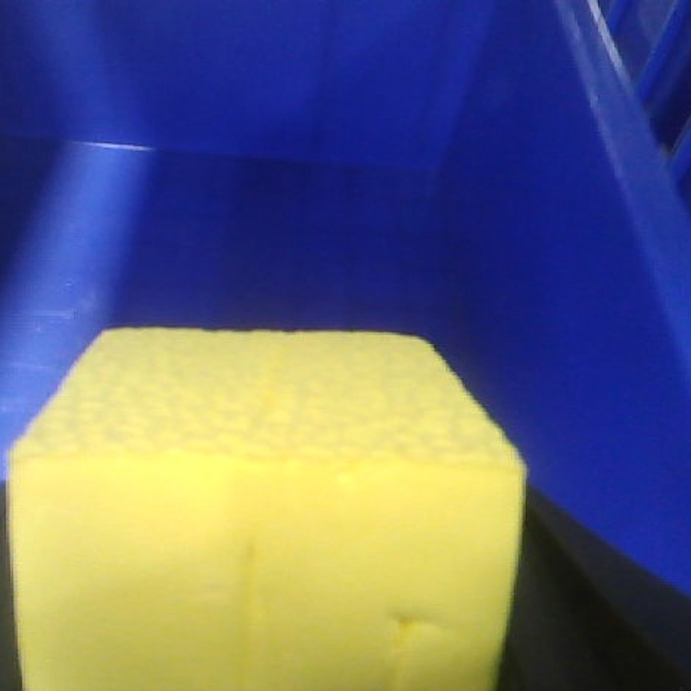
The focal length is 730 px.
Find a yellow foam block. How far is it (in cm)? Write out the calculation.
Pixel: (263, 520)
Edges: (11, 518), (518, 518)
Span in the image = 518 - 11 = 507 px
Actual span ≈ 5.2 cm
Distance = focal length * actual span / span in the image = 730 * 5.2 / 507 = 7.5 cm
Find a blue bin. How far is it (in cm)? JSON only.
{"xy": [24, 176], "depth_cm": 49.3}
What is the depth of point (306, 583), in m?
0.076
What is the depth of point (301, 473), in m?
0.074
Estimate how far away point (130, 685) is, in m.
0.076
